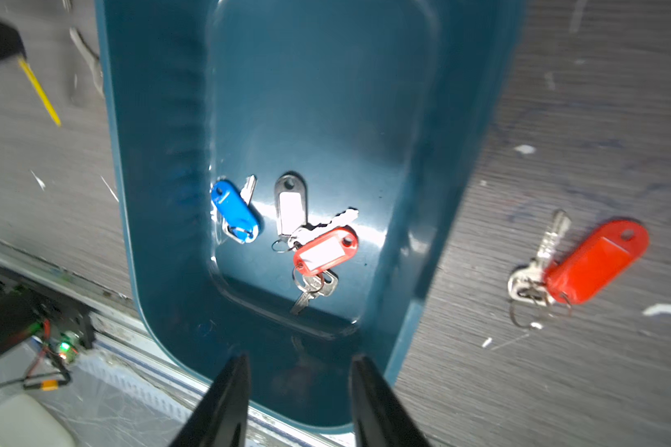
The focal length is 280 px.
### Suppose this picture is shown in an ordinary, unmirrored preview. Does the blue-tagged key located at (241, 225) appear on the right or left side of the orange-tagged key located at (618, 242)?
left

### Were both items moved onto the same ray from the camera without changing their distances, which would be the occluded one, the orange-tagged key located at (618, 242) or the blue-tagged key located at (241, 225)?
the blue-tagged key

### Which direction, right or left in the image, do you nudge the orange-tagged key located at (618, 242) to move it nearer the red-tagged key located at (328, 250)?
left

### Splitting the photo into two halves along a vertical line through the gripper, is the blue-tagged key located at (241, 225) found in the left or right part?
left

